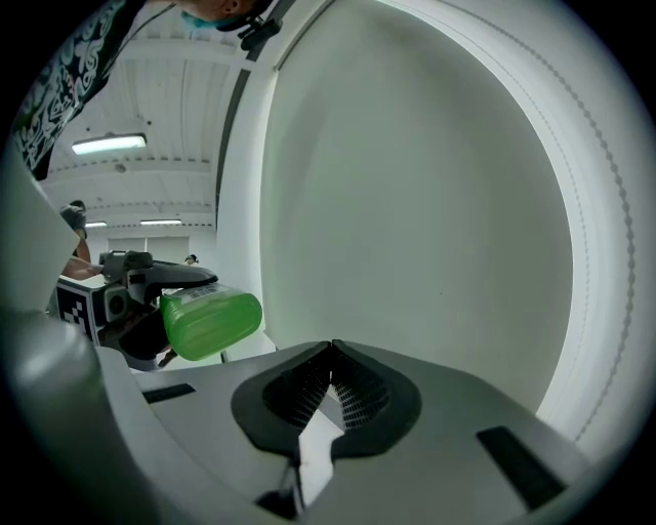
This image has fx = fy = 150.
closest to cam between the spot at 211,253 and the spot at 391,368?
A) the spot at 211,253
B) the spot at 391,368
B) the spot at 391,368
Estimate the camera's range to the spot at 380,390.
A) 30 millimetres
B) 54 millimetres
B) 54 millimetres
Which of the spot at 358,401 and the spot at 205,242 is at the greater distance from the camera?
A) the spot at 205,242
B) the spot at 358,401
A) the spot at 205,242
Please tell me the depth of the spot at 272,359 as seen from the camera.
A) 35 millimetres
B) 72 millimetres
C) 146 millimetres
B) 72 millimetres
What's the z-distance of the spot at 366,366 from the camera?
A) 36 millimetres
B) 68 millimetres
B) 68 millimetres
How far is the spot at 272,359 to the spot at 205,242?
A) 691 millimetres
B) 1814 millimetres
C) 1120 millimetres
A) 691 millimetres
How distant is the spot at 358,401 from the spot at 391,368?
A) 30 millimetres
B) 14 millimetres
A) 30 millimetres
